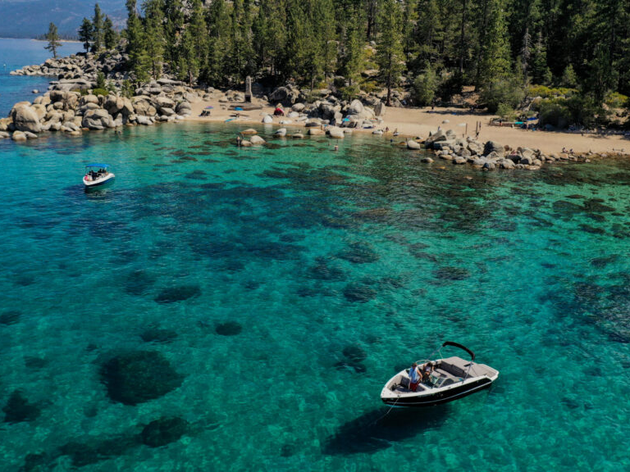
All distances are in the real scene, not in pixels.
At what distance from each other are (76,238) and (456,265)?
106 ft

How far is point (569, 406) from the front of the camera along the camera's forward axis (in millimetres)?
22545

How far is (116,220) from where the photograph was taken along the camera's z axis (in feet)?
149

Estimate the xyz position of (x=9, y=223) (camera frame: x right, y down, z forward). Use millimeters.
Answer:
(-28148, -1172, 44058)

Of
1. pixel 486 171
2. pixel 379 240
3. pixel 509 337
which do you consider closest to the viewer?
pixel 509 337

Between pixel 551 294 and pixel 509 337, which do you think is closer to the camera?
pixel 509 337

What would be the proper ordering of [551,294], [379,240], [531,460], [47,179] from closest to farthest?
[531,460] < [551,294] < [379,240] < [47,179]

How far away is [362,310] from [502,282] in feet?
39.4

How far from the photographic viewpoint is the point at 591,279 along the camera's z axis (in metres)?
35.6

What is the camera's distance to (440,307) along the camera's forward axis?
3095 cm

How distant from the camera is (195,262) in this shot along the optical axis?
37345mm

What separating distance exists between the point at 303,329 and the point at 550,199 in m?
40.7

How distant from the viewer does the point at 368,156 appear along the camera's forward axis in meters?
76.5

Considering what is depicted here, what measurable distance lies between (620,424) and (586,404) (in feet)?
5.55

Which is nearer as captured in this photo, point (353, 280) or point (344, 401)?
point (344, 401)

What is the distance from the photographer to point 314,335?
28.3m

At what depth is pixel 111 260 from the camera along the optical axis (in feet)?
122

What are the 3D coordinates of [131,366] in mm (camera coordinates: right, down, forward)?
(-9697, 6953, 24996)

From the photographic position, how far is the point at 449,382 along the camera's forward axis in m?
21.8

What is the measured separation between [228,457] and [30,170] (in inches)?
2237

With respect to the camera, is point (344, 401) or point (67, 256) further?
point (67, 256)

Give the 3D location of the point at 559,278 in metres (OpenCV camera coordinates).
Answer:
(19.40, 3.36, 35.62)

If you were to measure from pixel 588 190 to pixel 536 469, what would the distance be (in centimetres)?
5054
